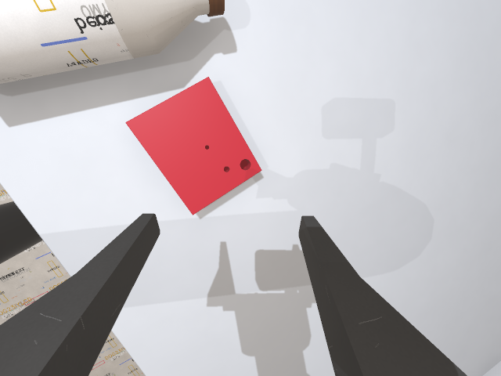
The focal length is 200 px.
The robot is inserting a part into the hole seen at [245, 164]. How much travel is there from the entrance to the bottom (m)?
0.016 m
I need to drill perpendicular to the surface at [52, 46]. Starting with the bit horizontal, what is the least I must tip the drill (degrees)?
31 deg
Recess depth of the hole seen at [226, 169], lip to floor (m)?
0.008 m
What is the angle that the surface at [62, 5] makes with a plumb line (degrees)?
65 deg
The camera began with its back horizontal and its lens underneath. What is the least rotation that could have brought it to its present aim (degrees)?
17 deg
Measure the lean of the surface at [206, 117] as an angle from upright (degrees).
90 deg
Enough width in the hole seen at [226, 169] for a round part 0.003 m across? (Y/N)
Y
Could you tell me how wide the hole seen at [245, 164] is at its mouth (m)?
0.012 m
